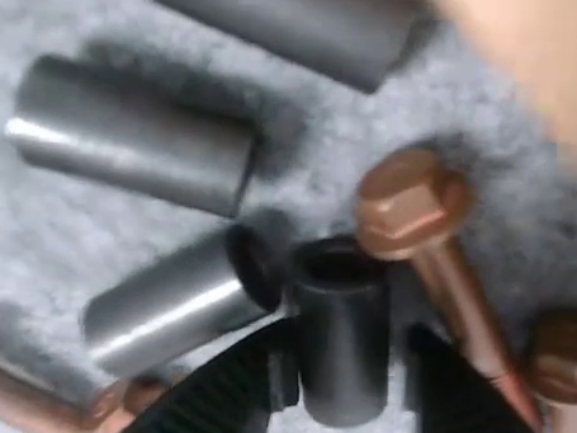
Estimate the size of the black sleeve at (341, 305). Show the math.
Actual size ~ 3.7 cm
Edge pixels: (333, 238), (356, 426)
Apparent size = sqrt((356 - 333)**2 + (426 - 238)**2) = 189 px
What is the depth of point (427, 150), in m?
0.095
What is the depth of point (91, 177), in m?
0.090
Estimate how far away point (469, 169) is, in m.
0.101
